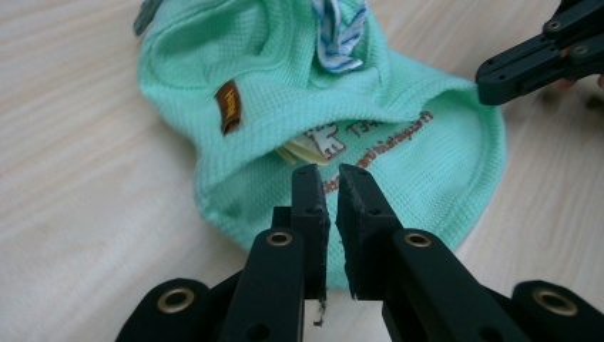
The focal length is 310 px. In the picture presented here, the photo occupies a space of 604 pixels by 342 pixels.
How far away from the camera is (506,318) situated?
49 mm

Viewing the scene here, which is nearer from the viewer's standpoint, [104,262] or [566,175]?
[104,262]

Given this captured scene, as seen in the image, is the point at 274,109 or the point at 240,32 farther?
the point at 240,32

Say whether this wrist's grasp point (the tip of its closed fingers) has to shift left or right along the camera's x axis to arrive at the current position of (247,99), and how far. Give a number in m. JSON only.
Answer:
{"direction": "left", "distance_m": 0.033}

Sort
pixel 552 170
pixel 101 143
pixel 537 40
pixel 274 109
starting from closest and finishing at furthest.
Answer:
pixel 274 109, pixel 101 143, pixel 537 40, pixel 552 170

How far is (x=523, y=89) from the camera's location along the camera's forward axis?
175 mm

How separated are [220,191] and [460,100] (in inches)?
6.33

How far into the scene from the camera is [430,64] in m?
0.224

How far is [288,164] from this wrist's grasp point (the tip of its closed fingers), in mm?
28

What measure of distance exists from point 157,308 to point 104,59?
161 mm

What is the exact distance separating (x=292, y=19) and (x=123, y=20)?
104mm

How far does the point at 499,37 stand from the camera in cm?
26.2

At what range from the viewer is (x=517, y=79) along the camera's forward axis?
17.3 cm

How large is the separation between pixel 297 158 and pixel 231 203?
0.034 meters

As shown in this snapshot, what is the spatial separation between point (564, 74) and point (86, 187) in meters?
0.248

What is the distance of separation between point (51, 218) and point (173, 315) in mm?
108

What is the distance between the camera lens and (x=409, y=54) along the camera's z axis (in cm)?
22.4

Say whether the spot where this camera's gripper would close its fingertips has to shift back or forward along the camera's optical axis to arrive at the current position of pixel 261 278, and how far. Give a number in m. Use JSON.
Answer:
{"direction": "back", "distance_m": 0.053}

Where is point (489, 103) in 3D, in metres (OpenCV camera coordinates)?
(0.114, -0.040, 0.184)

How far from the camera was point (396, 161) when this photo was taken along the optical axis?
0.166m

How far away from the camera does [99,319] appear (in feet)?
0.375

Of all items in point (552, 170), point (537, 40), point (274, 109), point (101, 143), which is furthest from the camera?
point (552, 170)

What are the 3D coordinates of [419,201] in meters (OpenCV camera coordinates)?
(0.062, 0.016, 0.161)

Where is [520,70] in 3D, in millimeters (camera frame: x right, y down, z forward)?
(124, -56, 171)

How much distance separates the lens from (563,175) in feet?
0.664

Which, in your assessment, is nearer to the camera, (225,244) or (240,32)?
(225,244)

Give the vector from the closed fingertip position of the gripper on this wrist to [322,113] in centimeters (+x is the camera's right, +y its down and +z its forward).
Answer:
(-0.3, -2.8, 0.2)
